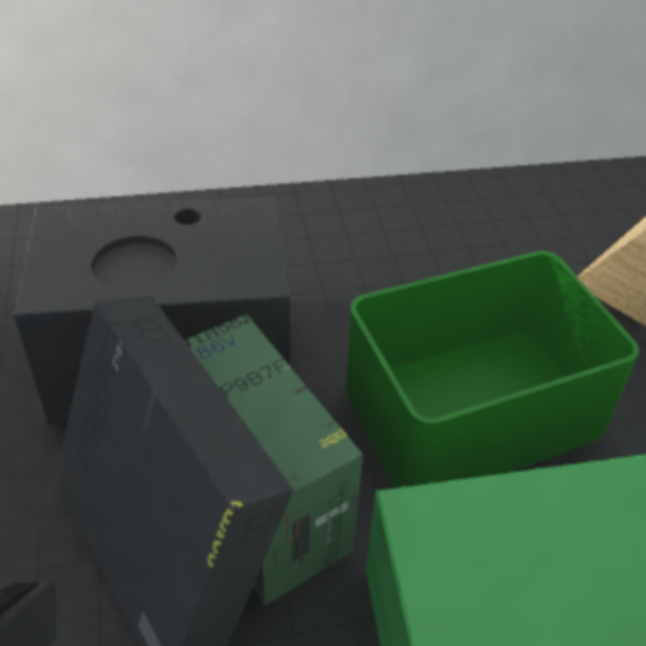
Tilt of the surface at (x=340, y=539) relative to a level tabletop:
90 deg
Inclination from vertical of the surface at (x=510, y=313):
0 deg
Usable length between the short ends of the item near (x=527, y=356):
8.6 cm
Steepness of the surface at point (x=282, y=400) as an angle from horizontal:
0 deg
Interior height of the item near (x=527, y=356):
4.4 cm
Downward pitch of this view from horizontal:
45 deg
